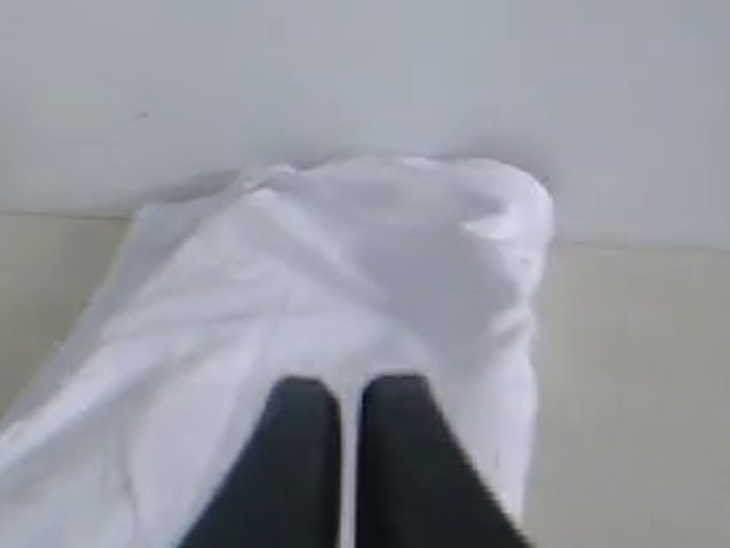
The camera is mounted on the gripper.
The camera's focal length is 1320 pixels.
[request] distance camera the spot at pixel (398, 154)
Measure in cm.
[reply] ~68.0 cm.
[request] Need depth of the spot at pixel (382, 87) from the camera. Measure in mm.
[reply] ~654 mm.
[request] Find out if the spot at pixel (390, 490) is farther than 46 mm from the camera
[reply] Yep.
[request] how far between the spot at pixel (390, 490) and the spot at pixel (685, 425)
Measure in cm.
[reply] ~49.8 cm.
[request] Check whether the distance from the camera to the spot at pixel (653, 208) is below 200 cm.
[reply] Yep.
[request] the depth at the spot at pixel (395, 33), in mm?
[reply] ~632 mm.
